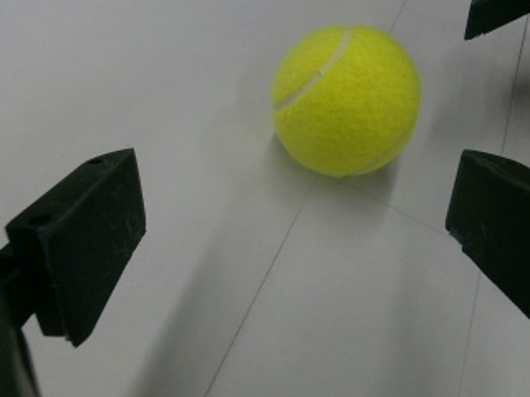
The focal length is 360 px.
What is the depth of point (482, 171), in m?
0.075
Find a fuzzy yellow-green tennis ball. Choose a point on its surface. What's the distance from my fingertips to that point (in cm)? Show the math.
Where the fingertips would meet: at (289, 183), depth ≈ 10.8 cm
Fuzzy yellow-green tennis ball: at (345, 91), depth ≈ 13.6 cm
Forward = object depth − fingertip depth = 13.6 − 10.8 = 2.8 cm
Right of the fingertips ≈ 2.3 cm
Down from the fingertips ≈ -3.6 cm
Total distance = √(forward² + right² + down²) = √(2.8² + 2.3² + (-3.6)²) = 5.1 cm
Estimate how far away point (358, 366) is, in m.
0.145
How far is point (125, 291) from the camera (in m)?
0.142
